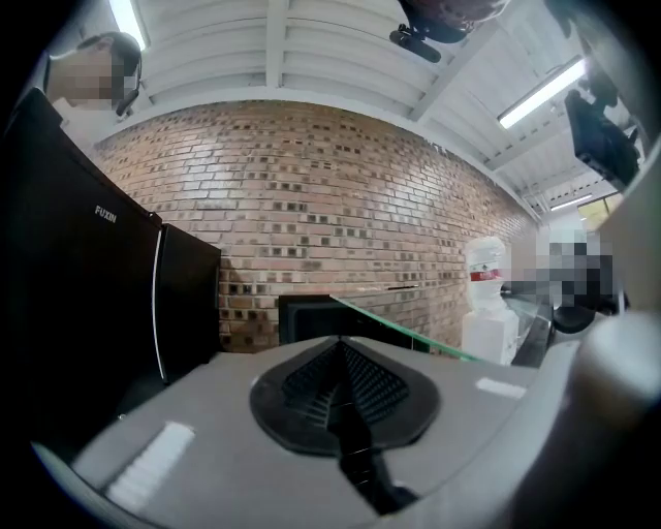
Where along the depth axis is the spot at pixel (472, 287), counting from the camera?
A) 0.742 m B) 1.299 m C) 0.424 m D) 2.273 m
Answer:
A
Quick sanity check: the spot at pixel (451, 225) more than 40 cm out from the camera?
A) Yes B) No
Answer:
A
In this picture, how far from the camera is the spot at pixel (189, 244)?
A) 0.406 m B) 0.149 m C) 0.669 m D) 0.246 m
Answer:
A
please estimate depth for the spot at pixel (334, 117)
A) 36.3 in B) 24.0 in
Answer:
A
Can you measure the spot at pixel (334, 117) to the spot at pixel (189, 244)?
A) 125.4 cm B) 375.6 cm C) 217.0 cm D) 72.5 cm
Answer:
A
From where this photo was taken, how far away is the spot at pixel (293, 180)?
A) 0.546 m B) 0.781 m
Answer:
B
